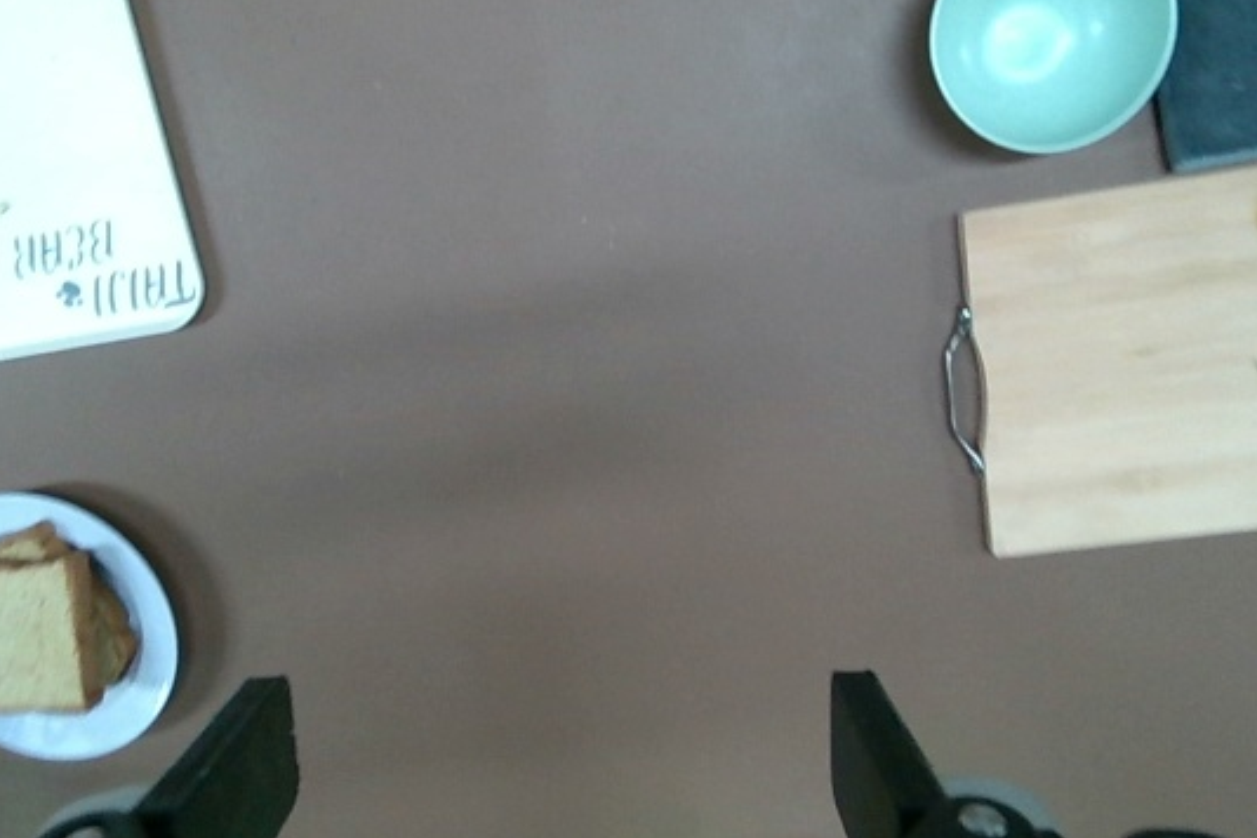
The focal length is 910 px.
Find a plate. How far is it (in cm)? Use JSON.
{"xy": [88, 735], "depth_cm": 71.4}
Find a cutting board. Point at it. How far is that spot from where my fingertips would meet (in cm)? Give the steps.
Where the fingertips would meet: pixel (564, 688), depth ≈ 16.4 cm
Cutting board: pixel (1175, 366), depth ≈ 58.3 cm
Forward = object depth - fingertip depth = 58.3 - 16.4 = 41.9 cm
Right of the fingertips ≈ 36.6 cm
Down from the fingertips ≈ -5.4 cm
Total distance = sqrt(forward^2 + right^2 + down^2) = sqrt(41.9^2 + 36.6^2 + (-5.4)^2) = 55.9 cm
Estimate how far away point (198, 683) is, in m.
0.725
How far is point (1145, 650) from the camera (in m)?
0.636
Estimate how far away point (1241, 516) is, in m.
0.600
